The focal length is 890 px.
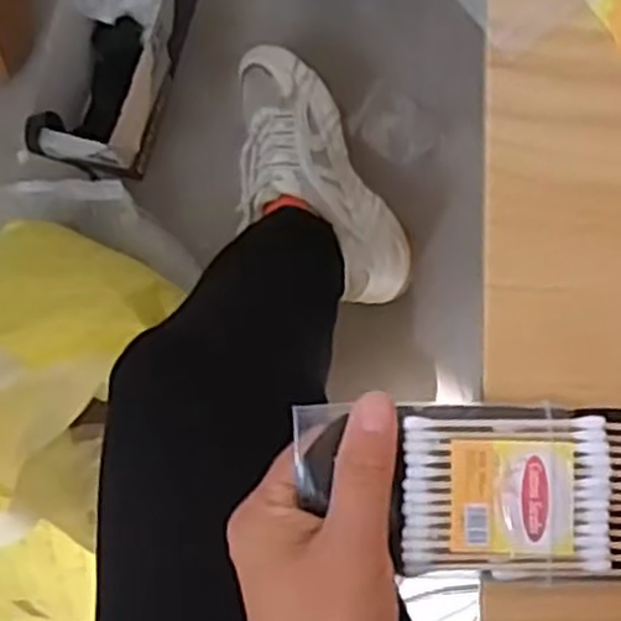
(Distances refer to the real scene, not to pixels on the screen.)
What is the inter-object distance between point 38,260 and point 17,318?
0.320 feet

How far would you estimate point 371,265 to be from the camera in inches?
30.75

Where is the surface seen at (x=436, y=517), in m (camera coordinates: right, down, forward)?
(0.044, 0.073, 0.309)

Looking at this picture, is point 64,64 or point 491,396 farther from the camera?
point 64,64

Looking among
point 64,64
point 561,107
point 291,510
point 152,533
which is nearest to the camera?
point 291,510

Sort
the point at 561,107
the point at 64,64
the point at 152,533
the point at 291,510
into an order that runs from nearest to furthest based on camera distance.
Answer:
1. the point at 291,510
2. the point at 561,107
3. the point at 152,533
4. the point at 64,64

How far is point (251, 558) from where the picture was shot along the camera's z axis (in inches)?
12.02

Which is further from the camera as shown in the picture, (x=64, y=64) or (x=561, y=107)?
(x=64, y=64)

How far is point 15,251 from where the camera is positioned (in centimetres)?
74.8

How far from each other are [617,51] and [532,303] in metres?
0.103

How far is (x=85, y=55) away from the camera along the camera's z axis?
900mm

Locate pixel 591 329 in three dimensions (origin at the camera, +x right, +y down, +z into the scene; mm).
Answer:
(103, 7, 326)

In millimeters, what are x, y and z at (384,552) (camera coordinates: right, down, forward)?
(25, 81, 296)

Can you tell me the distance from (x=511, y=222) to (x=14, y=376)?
0.326 m

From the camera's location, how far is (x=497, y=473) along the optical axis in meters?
0.310

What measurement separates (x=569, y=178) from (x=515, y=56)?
0.052m

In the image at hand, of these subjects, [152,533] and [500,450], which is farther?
[152,533]

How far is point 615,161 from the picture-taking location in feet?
1.098

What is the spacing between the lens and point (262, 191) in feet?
2.594

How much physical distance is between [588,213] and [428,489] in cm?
11.9

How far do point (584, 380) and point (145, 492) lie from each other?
237 millimetres

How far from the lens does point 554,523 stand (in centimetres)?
30.7

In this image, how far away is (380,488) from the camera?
302 millimetres
